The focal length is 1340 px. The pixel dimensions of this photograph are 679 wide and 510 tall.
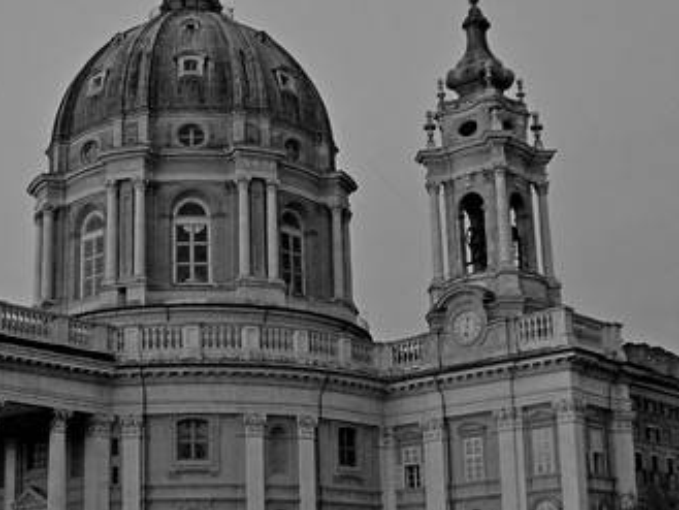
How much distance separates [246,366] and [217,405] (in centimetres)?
183

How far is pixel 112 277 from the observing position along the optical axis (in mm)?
56918

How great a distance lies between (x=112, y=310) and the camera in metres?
55.9

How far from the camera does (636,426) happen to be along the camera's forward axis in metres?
52.9

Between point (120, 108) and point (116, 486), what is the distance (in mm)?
19176

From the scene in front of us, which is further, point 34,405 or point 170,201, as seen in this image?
point 170,201

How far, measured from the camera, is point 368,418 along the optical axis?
53.9 metres

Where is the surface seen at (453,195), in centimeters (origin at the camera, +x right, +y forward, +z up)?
(497, 5989, 262)

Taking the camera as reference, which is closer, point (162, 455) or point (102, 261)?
point (162, 455)

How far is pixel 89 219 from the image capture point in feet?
198

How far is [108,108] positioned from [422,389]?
20005mm

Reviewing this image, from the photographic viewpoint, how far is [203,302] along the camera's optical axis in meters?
56.4

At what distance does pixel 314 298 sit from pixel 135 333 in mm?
12694

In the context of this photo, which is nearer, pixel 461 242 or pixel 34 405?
pixel 34 405

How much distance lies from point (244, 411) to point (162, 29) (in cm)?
2229

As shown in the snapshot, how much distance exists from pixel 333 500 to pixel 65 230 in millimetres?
18714

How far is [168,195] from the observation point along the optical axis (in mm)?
59246

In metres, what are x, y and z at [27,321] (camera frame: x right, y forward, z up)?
(-11.27, 47.93, -2.38)

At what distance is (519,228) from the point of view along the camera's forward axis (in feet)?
196

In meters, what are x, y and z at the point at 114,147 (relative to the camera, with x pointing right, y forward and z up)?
(-9.99, 59.39, 4.79)

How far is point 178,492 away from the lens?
49.5m
